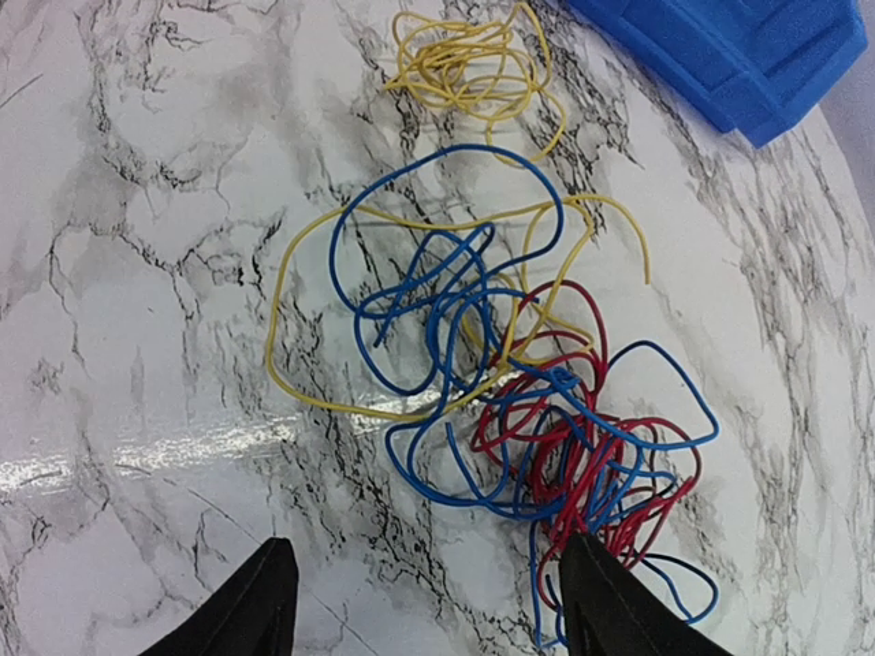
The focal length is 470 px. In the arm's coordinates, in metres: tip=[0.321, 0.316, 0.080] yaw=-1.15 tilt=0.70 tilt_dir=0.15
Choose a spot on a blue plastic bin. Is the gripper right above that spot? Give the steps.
Blue plastic bin: at (736, 60)
Spot straight below the gripper: (387, 509)
Error right in the picture ≈ 0.167 m
Error up in the picture ≈ 0.200 m
Picture right, in the arm's axes = (cos(yaw), sin(yaw)) = (cos(-1.15), sin(-1.15)) = (0.408, -0.913)
Picture up, in the arm's axes = (-sin(yaw), cos(yaw)) = (0.913, 0.408)
Move = error right × picture right + error up × picture up = 0.167 × (0.408, -0.913) + 0.200 × (0.913, 0.408) = (0.251, -0.071) m
New position = tip + move = (0.321, 0.316) + (0.251, -0.071) = (0.572, 0.245) m
Length of the move = √(0.251² + (-0.071)²) = 0.261 m
Lined up (within 0.02 m)? 0.261 ≥ 0.02, so no
